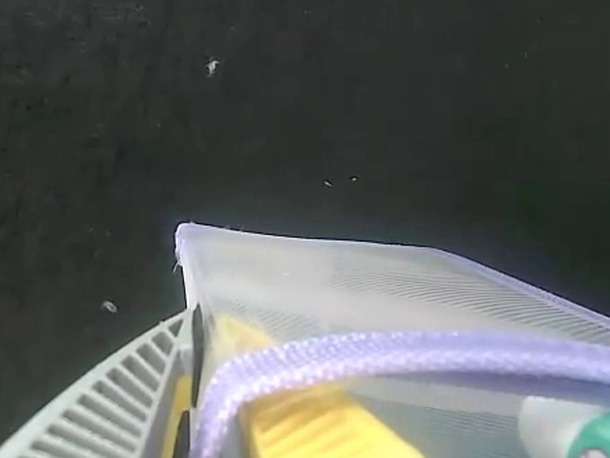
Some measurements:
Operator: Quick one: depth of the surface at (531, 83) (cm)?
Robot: 31.7 cm
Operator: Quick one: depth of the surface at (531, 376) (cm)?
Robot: 11.1 cm
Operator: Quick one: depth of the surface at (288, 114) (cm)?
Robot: 29.4 cm
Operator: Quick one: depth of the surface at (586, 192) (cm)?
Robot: 31.8 cm
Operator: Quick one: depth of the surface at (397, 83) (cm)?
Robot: 30.5 cm
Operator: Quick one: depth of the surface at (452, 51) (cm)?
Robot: 31.1 cm
